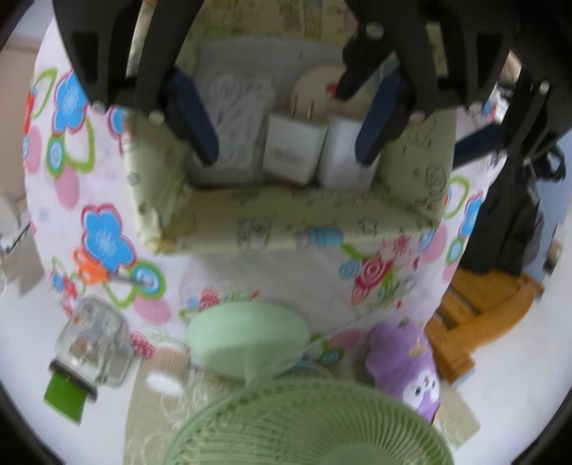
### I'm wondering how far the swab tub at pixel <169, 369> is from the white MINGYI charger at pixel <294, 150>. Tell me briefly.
12.0 inches

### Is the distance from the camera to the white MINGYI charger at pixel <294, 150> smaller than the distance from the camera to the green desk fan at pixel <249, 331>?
yep

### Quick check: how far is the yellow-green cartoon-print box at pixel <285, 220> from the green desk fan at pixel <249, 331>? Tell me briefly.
7.4 inches or so.

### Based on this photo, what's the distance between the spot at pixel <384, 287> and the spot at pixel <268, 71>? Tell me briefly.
About 11.7 inches.

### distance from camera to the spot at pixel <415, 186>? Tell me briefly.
It's 5.8 inches away.

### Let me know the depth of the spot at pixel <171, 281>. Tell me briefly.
Close to 8.7 inches.

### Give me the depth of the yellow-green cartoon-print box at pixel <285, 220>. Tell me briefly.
4.8 inches, roughly.

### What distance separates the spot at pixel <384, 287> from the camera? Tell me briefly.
11.1 inches from the camera.

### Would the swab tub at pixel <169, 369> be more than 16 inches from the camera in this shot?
nope

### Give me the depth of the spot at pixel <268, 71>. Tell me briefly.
The camera is 6.0 inches from the spot at pixel <268, 71>.

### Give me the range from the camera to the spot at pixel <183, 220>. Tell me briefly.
The depth is 4.6 inches.

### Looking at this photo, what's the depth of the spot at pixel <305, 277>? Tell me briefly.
It's roughly 9.7 inches from the lens.

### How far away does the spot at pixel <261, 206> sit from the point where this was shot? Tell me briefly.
Roughly 5.4 inches from the viewpoint.

